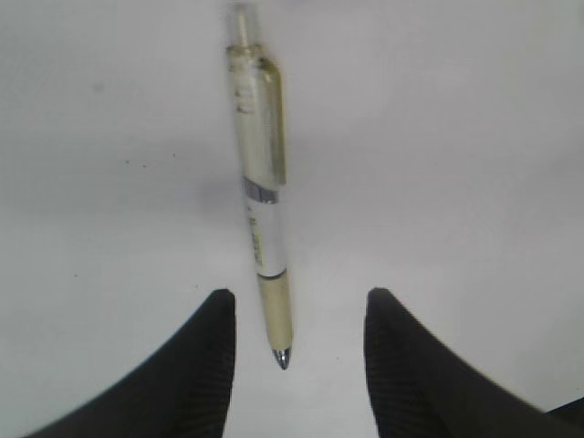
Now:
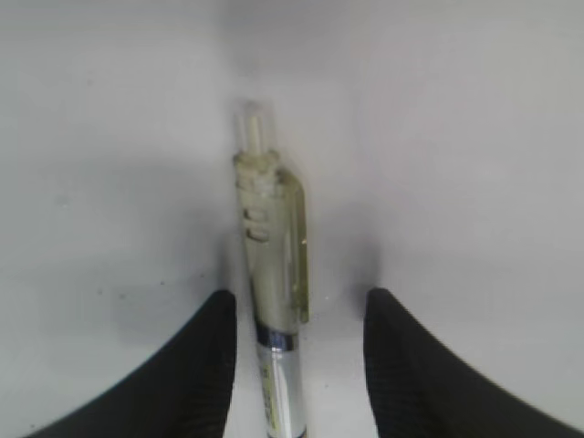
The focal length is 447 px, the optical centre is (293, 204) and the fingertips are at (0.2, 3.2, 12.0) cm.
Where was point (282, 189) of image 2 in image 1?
[264, 73]
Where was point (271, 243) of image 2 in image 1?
[255, 116]
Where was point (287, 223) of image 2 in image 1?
[268, 101]
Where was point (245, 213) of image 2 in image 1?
[235, 92]
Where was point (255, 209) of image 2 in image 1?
[244, 88]
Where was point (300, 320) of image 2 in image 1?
[279, 183]
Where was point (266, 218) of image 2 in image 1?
[252, 96]
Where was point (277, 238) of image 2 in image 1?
[260, 112]
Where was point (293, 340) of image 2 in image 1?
[275, 196]
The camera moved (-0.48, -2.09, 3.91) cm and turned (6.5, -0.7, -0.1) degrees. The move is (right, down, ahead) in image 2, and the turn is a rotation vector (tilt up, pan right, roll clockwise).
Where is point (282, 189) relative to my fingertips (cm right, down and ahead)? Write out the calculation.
Same point in image 1: (264, 73)
Lens distortion: small
With the camera's turn undone = (264, 73) rotated by (-6.5, 0.7, 0.1) degrees = (270, 127)
Parallax in y = 127 − 189 = -62 px
Pixels from centre = 127 − 204 = -77 px
Depth = (focal length × move down − pixels from centre × move ahead) ÷ parallax = (447 × (-2.09) − (-77) × 3.91) ÷ (-62) = (-934.23 − (-301.07)) ÷ (-62) = -633.16 ÷ (-62) = 10.2 cm
Right of the camera = (x − centre x) × depth ÷ focal length = (282 − 293) × 10.2 ÷ 447 = -0.3 cm
Down from the camera = (y − centre y) × depth ÷ focal length = (189 − 204) × 10.2 ÷ 447 = -0.3 cm
From the fingertips = (right, down, depth) − fingertips = (-0.3, -0.3, 10.2) − (0.2, 3.2, 12.0) = (-0.5, -3.5, -1.8) cm
Between the fingers? no
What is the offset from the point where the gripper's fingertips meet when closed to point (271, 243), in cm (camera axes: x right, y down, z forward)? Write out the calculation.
Same point in image 1: (255, 116)
Lens distortion: small
With the camera's turn undone = (255, 116) rotated by (-6.5, 0.7, 0.1) degrees = (261, 168)
Parallax in y = 168 − 243 = -75 px
Pixels from centre = 168 − 204 = -36 px
Depth = (focal length × move down − pixels from centre × move ahead) ÷ parallax = (447 × (-2.09) − (-36) × 3.91) ÷ (-75) = (-934.23 − (-140.76)) ÷ (-75) = -793.47 ÷ (-75) = 10.6 cm
Right of the camera = (x − centre x) × depth ÷ focal length = (271 − 293) × 10.6 ÷ 447 = -0.5 cm
Down from the camera = (y − centre y) × depth ÷ focal length = (243 − 204) × 10.6 ÷ 447 = 0.9 cm
From the fingertips = (right, down, depth) − fingertips = (-0.5, 0.9, 10.6) − (0.2, 3.2, 12.0) = (-0.7, -2.3, -1.4) cm
Between the fingers? no
